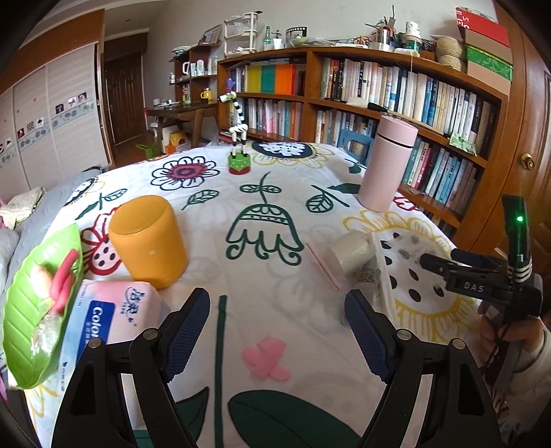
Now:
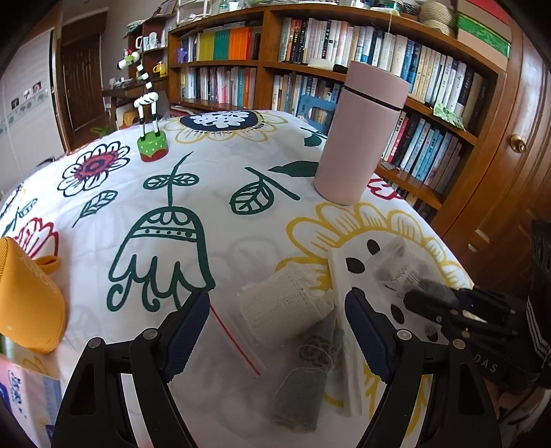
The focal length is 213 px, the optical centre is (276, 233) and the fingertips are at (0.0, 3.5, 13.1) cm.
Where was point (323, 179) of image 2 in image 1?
[364, 195]
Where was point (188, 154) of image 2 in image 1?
[268, 173]
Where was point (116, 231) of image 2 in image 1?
[227, 215]
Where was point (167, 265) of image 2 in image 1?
[271, 235]
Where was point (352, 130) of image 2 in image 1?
[382, 163]
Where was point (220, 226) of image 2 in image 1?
[301, 217]
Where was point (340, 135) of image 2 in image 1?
[374, 167]
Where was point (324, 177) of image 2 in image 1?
[364, 194]
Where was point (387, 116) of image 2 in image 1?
[403, 154]
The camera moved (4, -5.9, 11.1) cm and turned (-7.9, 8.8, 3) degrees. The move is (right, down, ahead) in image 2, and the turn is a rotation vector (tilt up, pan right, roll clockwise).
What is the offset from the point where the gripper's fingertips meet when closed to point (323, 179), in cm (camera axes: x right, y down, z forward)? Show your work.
In image 1: (364, 195)
Lens distortion: too large to triangulate
Depth by eye ≈ 23.2 cm
Right of the camera ≈ 5.4 cm
Down from the camera ≈ -6.2 cm
From the fingertips = (right, down, depth) − fingertips = (5.4, -6.2, 23.2) − (0.0, 3.5, 13.1) = (5.4, -9.7, 10.1) cm
Between the fingers? no
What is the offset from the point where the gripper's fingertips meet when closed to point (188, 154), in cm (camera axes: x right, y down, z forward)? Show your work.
In image 1: (268, 173)
Lens distortion: too large to triangulate
Depth by eye ≈ 26.7 cm
Right of the camera ≈ -12.4 cm
Down from the camera ≈ -11.1 cm
From the fingertips = (right, down, depth) − fingertips = (-12.4, -11.1, 26.7) − (0.0, 3.5, 13.1) = (-12.4, -14.6, 13.6) cm
Between the fingers? no
